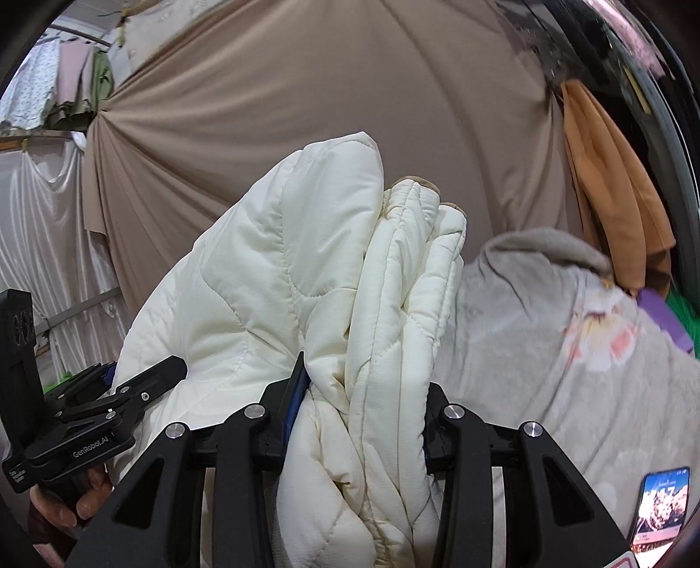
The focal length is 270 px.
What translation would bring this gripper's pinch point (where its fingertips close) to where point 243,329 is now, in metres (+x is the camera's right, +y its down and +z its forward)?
(-0.056, -0.020, 0.002)

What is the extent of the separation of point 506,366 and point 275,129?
0.72 metres

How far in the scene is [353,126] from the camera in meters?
0.58

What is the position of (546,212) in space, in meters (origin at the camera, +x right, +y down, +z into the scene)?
(0.503, -0.217, 0.547)

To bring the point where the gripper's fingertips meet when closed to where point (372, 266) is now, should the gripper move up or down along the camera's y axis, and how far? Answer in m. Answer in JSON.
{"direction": "up", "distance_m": 0.047}

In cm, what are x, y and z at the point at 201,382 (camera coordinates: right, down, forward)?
(-8.4, 4.8, 13.0)

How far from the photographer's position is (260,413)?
0.07m

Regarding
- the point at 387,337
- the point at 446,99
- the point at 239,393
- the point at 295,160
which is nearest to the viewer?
the point at 387,337

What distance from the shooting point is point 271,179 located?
0.14m

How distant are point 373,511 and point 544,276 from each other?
23.86 inches

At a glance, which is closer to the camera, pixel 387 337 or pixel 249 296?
pixel 387 337

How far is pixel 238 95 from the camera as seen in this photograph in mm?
528

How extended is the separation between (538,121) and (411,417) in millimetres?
820

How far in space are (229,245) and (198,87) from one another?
0.77m

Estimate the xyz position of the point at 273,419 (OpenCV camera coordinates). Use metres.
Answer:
(-0.025, 0.039, 0.078)

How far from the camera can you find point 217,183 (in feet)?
2.10

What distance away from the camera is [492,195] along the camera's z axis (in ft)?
1.99

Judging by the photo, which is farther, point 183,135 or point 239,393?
point 183,135

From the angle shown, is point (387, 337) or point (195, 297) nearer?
point (387, 337)

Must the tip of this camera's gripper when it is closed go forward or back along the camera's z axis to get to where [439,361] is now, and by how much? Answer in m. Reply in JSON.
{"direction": "forward", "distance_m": 0.346}

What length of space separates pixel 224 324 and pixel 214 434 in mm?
74

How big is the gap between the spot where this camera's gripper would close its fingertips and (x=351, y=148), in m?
0.12

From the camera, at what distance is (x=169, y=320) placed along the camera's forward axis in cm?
15.2

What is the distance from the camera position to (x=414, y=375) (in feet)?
0.27

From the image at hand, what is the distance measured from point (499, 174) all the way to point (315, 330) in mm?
686

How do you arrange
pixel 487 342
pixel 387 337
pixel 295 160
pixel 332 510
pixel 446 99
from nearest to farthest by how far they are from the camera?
1. pixel 332 510
2. pixel 387 337
3. pixel 295 160
4. pixel 487 342
5. pixel 446 99

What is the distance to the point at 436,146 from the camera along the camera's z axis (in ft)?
1.95
